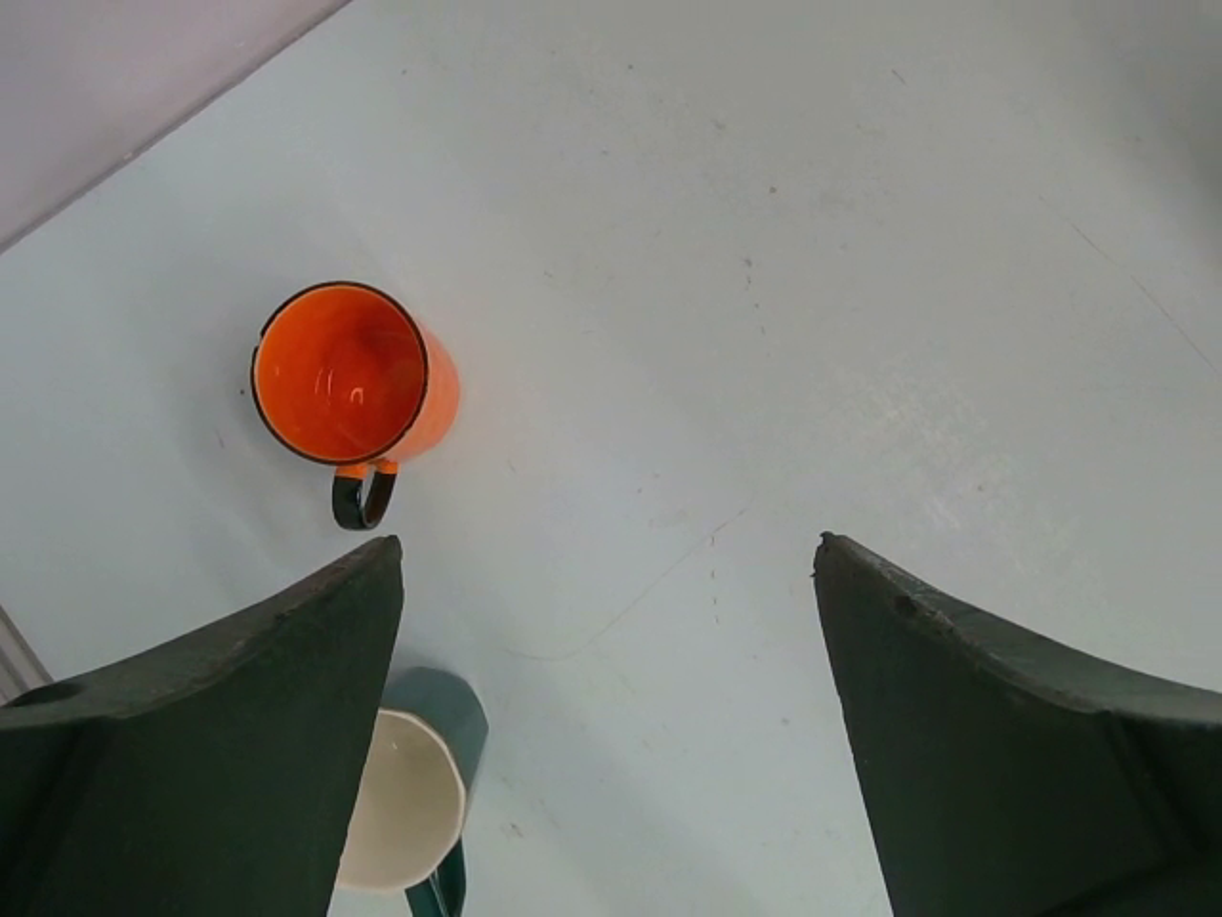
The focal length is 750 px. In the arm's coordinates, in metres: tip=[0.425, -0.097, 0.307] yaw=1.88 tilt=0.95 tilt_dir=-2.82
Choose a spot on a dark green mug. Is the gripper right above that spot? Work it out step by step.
Dark green mug: at (430, 730)
Spot straight below the gripper: (627, 528)
Offset right in the picture ≈ -0.086 m
Offset up in the picture ≈ -0.087 m
Picture right, in the arm's axes = (cos(yaw), sin(yaw)) = (cos(1.88), sin(1.88)) = (-0.304, 0.953)
Picture up, in the arm's axes = (-sin(yaw), cos(yaw)) = (-0.953, -0.304)
Move = offset right × picture right + offset up × picture up = -0.086 × (-0.304, 0.953) + (-0.087) × (-0.953, -0.304) = (0.109, -0.056) m
Target = tip + move = (0.425, -0.097) + (0.109, -0.056) = (0.534, -0.153) m
Distance to move = √(0.109² + (-0.056)²) = 0.123 m
Lined up (within 0.02 m)? 0.123 ≥ 0.02, so no
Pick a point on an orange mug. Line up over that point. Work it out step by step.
Orange mug: at (354, 386)
Spot straight below the gripper: (627, 528)
Offset right in the picture ≈ -0.159 m
Offset up in the picture ≈ 0.083 m
Picture right, in the arm's axes = (cos(yaw), sin(yaw)) = (cos(1.88), sin(1.88)) = (-0.304, 0.953)
Picture up, in the arm's axes = (-sin(yaw), cos(yaw)) = (-0.953, -0.304)
Move = offset right × picture right + offset up × picture up = -0.159 × (-0.304, 0.953) + 0.083 × (-0.953, -0.304) = (-0.031, -0.177) m
Target = tip + move = (0.425, -0.097) + (-0.031, -0.177) = (0.394, -0.274) m
Distance to move = √((-0.031)² + (-0.177)²) = 0.180 m
Lined up before moving (within 0.02 m)? 0.180 ≥ 0.02, so no
